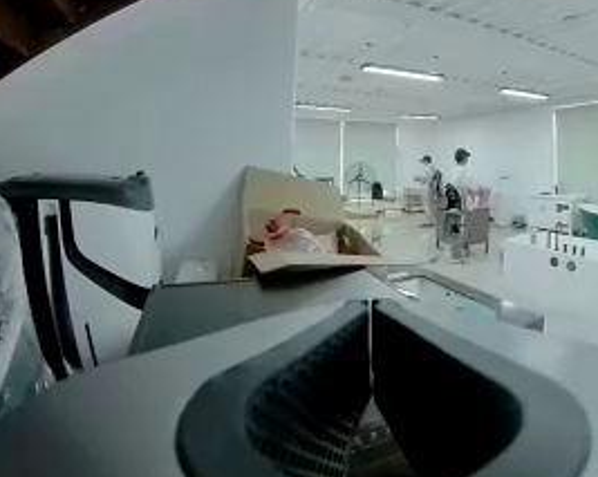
Prompt: For the surface at <162, 113> and the surface at <552, 10>, whose distance to the camera is larger? Return JSON.
Response: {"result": "surface at <552, 10>"}

Prompt: Between the surface at <567, 131> and the surface at <323, 34>, which is at greater depth? Return JSON.
Response: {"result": "surface at <567, 131>"}

Prompt: Is the surface at <79, 202> further back in the scene than the surface at <404, 32>? Return JSON.
Response: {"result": false}

Prompt: Distance of the surface at <211, 171> from the lens? Report lengths in meters. Round it. Return JSON.
Response: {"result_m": 1.7}

